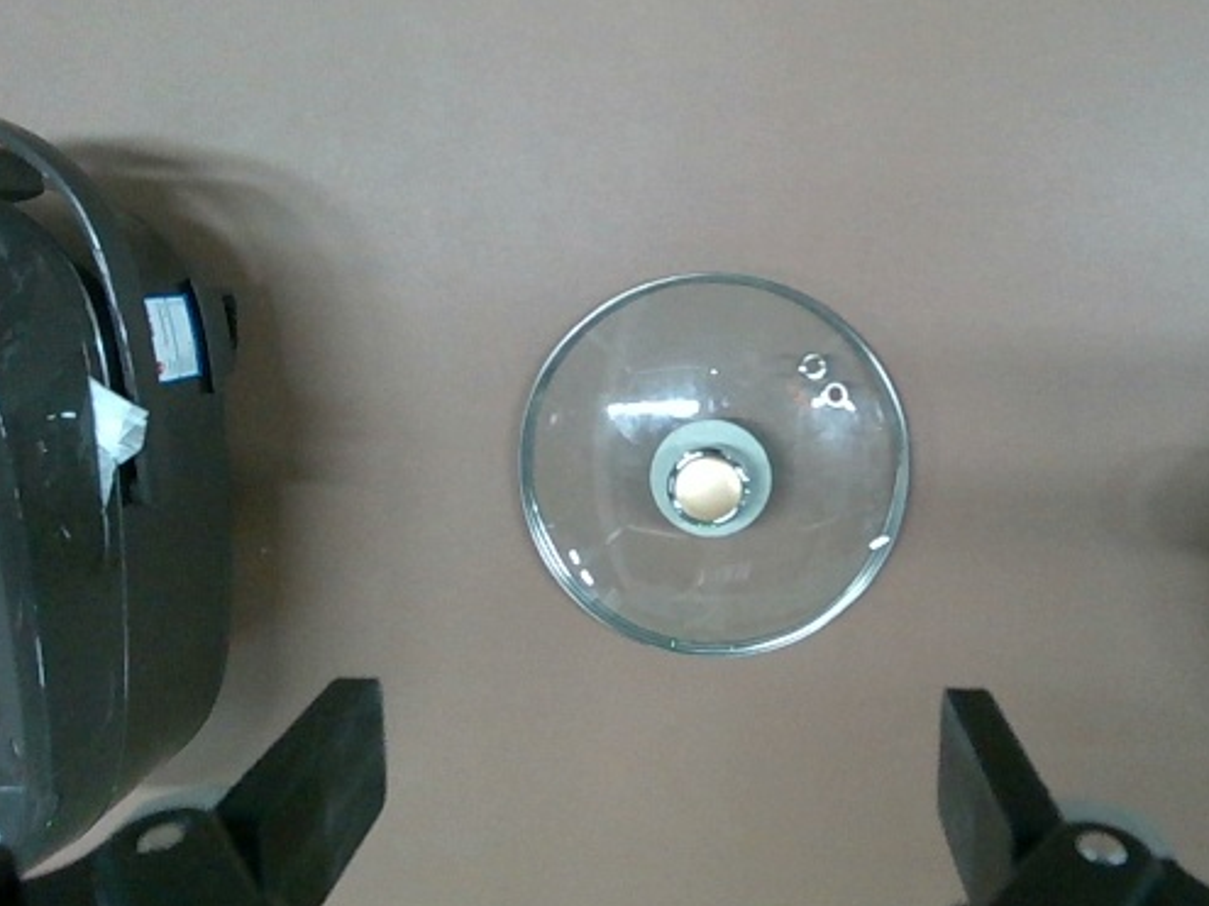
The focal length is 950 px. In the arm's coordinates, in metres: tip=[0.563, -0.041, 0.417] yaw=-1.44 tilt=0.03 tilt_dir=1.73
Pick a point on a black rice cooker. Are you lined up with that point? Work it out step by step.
Black rice cooker: pixel (45, 518)
Spot straight below the gripper: (730, 426)
Offset right in the picture ≈ -0.307 m
Offset up in the picture ≈ -0.017 m
Picture right, in the arm's axes = (cos(yaw), sin(yaw)) = (cos(-1.44), sin(-1.44)) = (0.130, -0.991)
Picture up, in the arm's axes = (-sin(yaw), cos(yaw)) = (0.991, 0.130)
Move = offset right × picture right + offset up × picture up = -0.307 × (0.130, -0.991) + (-0.017) × (0.991, 0.130) = (-0.057, 0.302) m
Target = tip + move = (0.563, -0.041) + (-0.057, 0.302) = (0.506, 0.261) m
Length of the move = √((-0.057)² + 0.302²) = 0.307 m
Lined up (within 0.02 m)? 0.307 ≥ 0.02, so no
